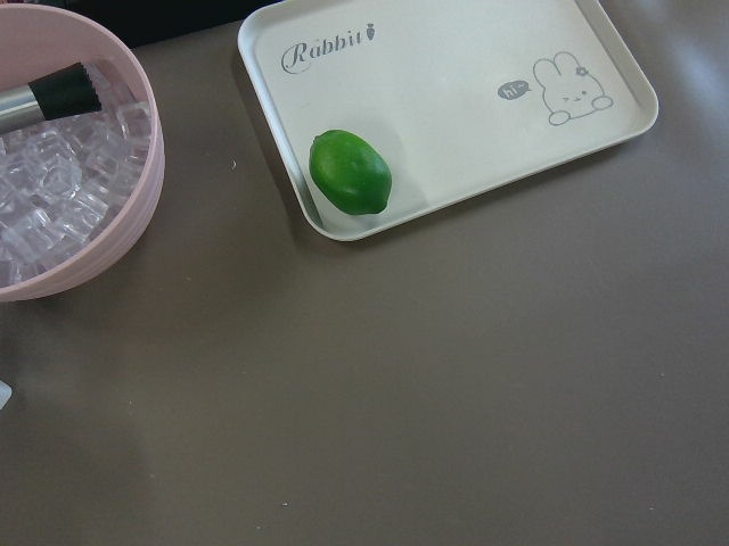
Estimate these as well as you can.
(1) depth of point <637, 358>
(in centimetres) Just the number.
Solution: 38.2
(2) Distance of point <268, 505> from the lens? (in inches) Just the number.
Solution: 13.8
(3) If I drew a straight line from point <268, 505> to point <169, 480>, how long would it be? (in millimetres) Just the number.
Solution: 68
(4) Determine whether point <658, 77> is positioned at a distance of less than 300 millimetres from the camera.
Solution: no
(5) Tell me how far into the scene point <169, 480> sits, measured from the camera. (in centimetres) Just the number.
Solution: 35.2
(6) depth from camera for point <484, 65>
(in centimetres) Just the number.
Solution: 44.5
